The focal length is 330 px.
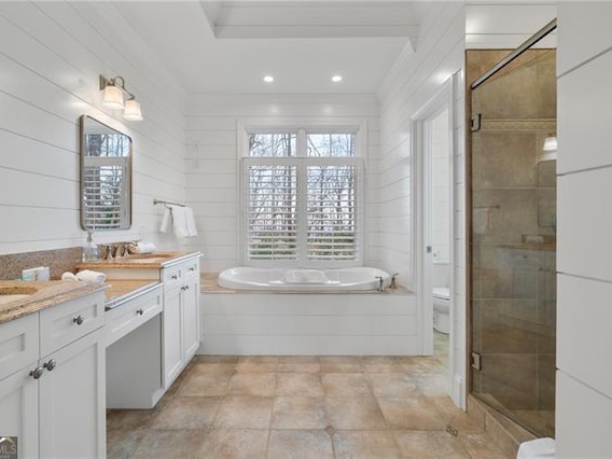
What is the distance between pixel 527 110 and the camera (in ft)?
6.43

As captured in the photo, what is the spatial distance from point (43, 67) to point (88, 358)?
1510mm

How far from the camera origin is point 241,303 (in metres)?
2.96

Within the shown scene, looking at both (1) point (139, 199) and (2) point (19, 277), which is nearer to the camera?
(2) point (19, 277)

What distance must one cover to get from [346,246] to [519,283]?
215 cm

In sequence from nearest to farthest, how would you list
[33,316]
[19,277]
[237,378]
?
1. [33,316]
2. [19,277]
3. [237,378]

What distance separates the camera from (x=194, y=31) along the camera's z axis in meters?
2.63

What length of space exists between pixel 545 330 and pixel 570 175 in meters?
1.61

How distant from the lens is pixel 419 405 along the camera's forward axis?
7.20 ft

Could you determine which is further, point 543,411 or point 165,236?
point 165,236

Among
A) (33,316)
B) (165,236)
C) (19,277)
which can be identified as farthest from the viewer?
(165,236)

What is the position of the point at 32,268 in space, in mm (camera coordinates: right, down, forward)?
(-1345, 193, 1603)

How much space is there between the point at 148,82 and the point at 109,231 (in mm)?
1479

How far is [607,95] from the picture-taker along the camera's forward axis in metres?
0.56

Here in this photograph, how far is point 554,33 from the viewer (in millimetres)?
1754

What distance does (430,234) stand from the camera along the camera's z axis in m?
2.98

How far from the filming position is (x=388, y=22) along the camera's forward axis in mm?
2740

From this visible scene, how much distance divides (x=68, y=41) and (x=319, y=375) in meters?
2.76

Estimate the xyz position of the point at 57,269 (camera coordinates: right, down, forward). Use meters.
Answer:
(-1.37, 0.22, 1.80)

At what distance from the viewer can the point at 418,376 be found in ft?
8.56

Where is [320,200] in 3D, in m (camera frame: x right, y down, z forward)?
(0.17, -0.34, 4.02)

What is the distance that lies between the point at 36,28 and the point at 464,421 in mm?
3197
